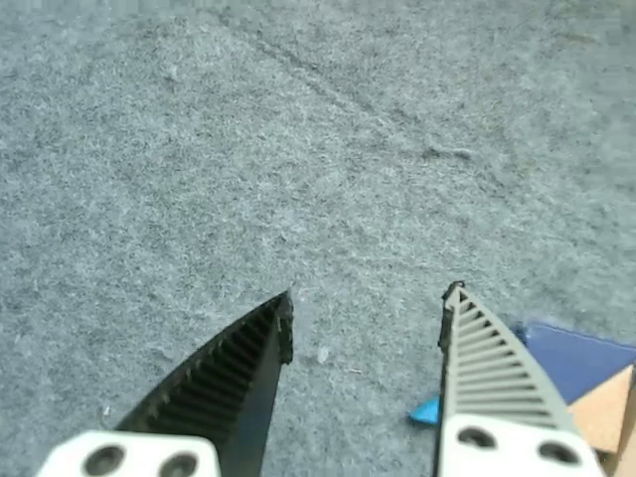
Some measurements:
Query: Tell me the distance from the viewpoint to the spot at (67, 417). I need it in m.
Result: 0.168 meters
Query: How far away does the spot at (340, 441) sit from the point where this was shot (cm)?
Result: 17.0 centimeters
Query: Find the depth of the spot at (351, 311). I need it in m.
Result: 0.177 meters
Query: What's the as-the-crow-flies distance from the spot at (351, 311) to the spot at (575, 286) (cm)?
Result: 9.2 centimeters
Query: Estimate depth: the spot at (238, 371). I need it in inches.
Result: 4.0 inches
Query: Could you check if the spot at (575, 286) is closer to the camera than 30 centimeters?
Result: Yes
